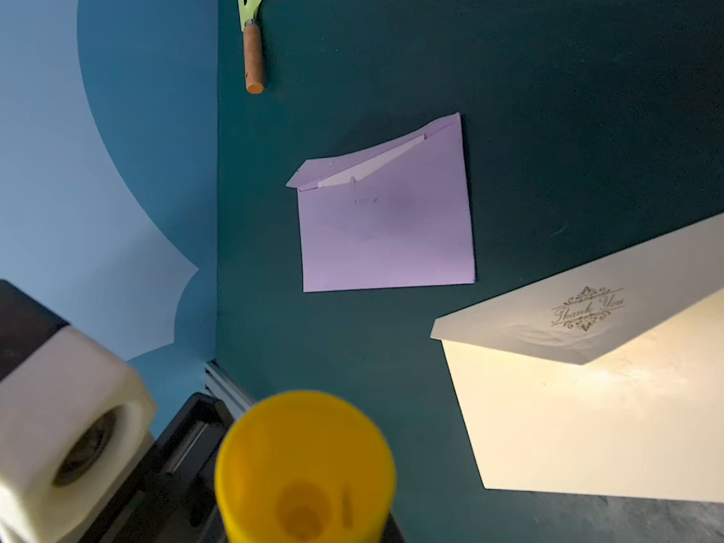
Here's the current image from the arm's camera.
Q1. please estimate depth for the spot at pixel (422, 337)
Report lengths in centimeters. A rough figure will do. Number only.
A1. 34

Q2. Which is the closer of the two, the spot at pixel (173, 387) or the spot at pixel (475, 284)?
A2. spot at pixel (475, 284)

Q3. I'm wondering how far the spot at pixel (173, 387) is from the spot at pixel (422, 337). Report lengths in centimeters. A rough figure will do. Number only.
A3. 50

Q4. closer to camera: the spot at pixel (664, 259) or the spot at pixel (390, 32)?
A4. spot at pixel (664, 259)

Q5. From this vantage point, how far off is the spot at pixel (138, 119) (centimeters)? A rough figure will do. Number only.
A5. 58

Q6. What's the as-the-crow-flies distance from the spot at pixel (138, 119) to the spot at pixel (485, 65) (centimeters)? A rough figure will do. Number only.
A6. 50

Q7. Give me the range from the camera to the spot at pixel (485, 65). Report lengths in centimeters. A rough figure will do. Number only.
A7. 30

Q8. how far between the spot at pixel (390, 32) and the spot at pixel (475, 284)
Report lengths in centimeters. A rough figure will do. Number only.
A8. 20

